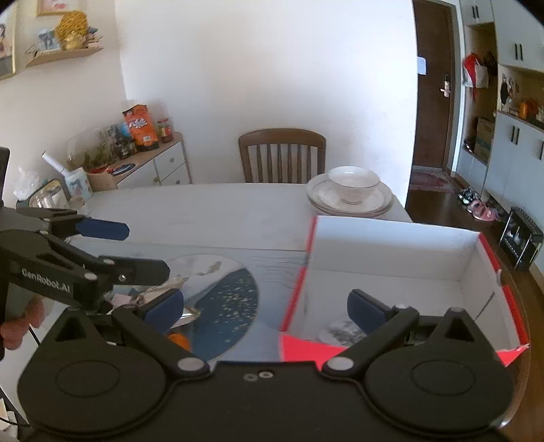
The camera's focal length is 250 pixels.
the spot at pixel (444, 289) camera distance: 345mm
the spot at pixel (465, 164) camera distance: 2118mm
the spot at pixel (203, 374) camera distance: 53mm
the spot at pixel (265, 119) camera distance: 1223mm
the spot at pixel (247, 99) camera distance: 1175mm
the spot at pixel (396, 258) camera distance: 369mm
